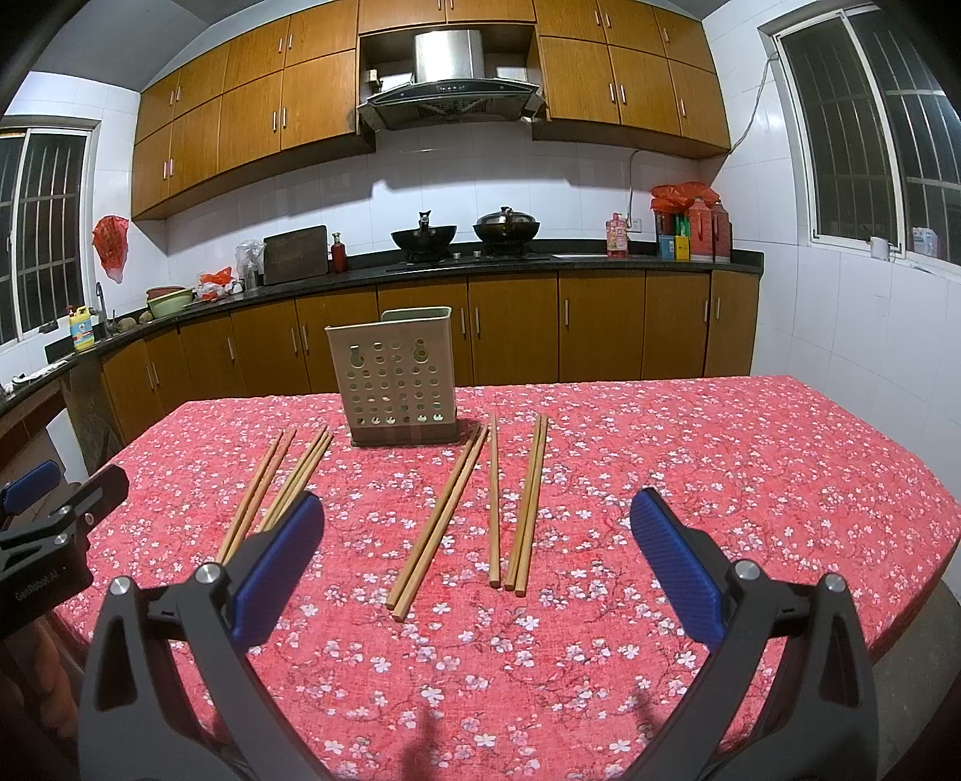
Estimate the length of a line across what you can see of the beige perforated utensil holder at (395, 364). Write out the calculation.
True span ≈ 12.9 cm
Opposite edges: (337, 380), (453, 374)
Apparent span = √((453 - 337)² + (380 - 374)²) = 116 px
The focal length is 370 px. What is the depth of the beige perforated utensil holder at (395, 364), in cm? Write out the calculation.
Distance = focal length · true span / apparent span = 370 · 12.9 / 116 = 41.1 cm
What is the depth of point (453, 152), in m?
1.748
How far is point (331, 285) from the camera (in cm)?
143.6
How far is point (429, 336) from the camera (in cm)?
37.0
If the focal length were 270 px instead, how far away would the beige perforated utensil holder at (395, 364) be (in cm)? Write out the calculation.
Distance = focal length · true span / apparent span = 270 · 12.9 / 116 = 30.0 cm
